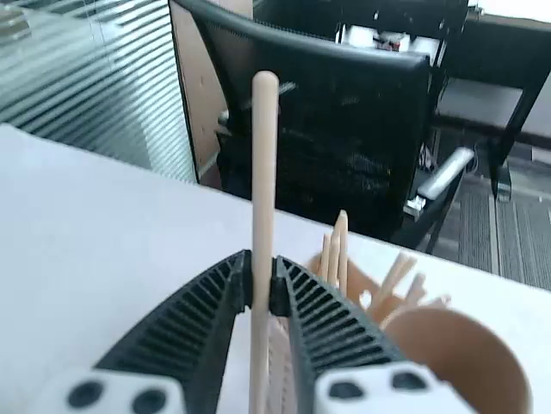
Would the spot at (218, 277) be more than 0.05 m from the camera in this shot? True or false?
True
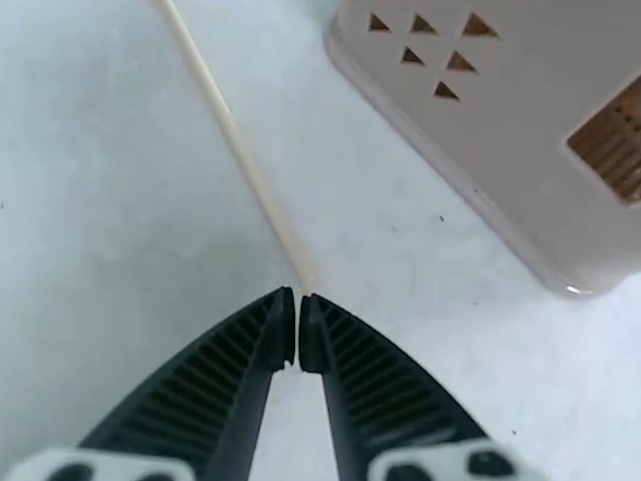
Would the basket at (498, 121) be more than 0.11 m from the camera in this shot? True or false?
True
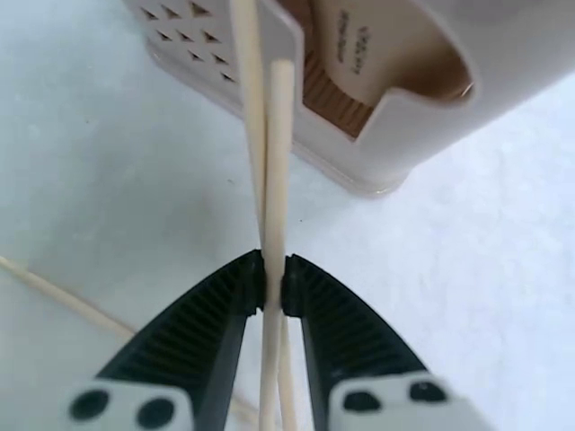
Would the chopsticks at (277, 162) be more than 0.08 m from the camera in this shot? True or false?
True
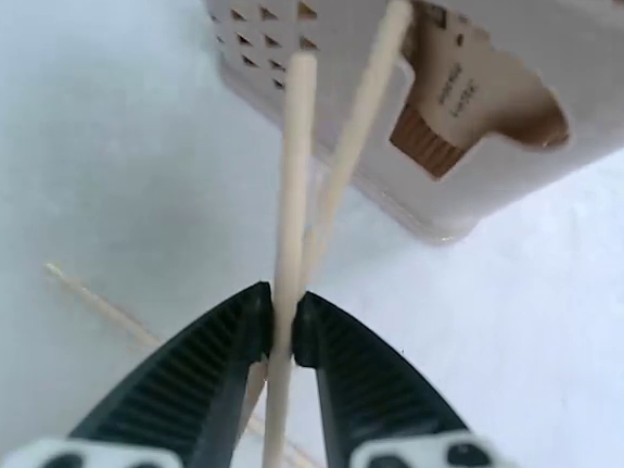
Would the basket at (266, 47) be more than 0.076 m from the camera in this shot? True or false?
True
